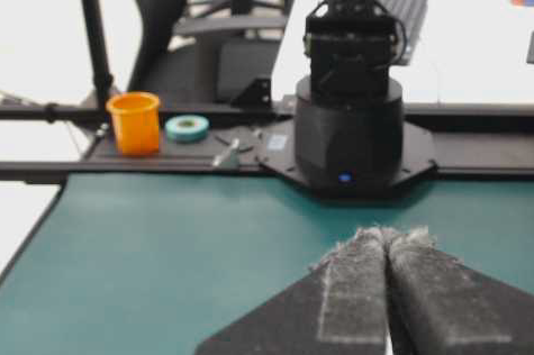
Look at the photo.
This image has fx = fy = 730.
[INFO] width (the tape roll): 0.057 m
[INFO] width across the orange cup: 0.055 m
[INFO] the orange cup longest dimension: 0.083 m
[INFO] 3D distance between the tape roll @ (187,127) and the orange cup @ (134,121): 0.088 m
